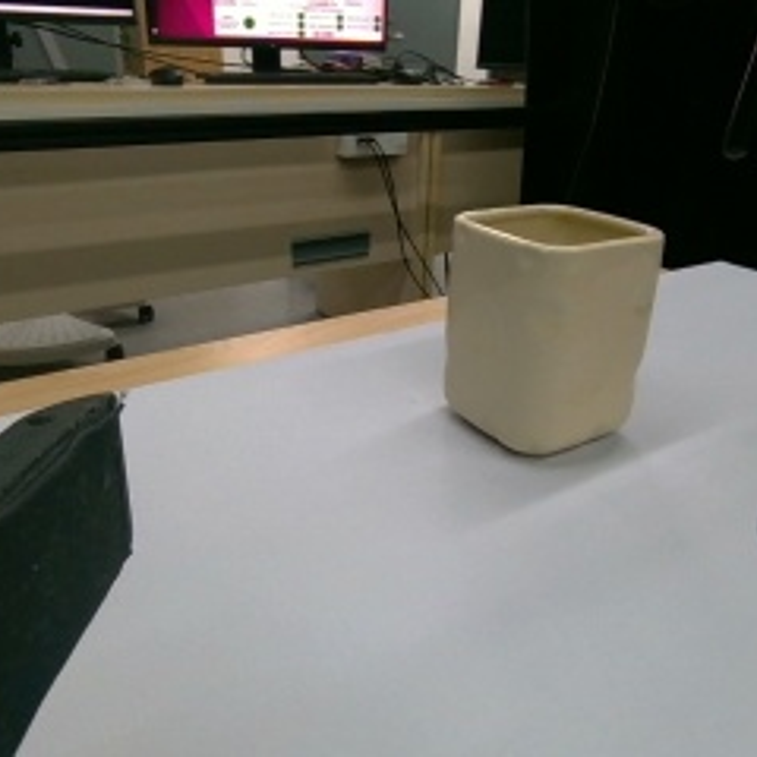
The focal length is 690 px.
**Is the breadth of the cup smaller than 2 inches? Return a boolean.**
False

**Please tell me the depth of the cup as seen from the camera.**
Around 11.9 inches

